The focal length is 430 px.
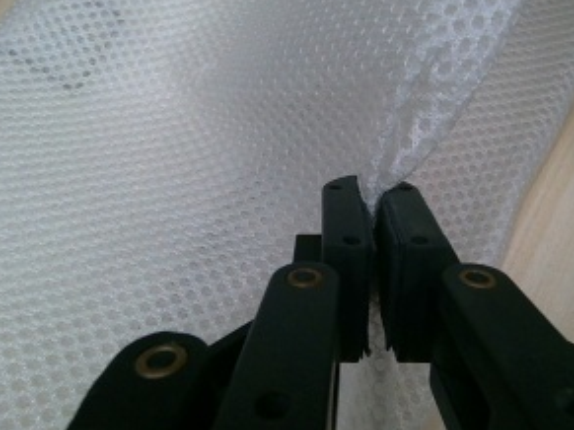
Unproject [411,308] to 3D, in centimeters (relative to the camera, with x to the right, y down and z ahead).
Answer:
(2.3, 1.8, 7.8)

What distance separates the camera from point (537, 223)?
5.23 inches

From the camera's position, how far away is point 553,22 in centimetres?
14.7

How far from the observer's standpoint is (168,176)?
0.479 ft

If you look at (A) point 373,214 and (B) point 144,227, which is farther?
(B) point 144,227

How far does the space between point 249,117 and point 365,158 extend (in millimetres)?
52

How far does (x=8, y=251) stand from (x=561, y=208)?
18.6 centimetres

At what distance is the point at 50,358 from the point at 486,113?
0.163 metres

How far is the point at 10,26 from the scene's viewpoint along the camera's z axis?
0.585 feet

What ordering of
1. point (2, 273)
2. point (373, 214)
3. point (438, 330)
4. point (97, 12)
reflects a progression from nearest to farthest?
point (438, 330), point (373, 214), point (2, 273), point (97, 12)

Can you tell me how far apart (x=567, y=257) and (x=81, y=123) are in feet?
0.577

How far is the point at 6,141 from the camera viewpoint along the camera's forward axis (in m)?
0.166

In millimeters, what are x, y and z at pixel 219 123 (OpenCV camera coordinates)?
(-22, -31, 149)

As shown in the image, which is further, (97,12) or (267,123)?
(97,12)

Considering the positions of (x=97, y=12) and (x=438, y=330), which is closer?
(x=438, y=330)

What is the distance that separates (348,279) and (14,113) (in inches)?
5.88

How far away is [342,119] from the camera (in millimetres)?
117

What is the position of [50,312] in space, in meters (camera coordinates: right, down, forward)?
(-0.076, 0.031, 0.147)

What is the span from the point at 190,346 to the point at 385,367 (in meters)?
0.057

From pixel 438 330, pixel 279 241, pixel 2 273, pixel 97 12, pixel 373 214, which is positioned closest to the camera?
pixel 438 330

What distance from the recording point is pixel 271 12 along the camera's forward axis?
0.161m

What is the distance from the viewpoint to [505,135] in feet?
0.457

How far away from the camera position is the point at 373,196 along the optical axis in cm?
10.1
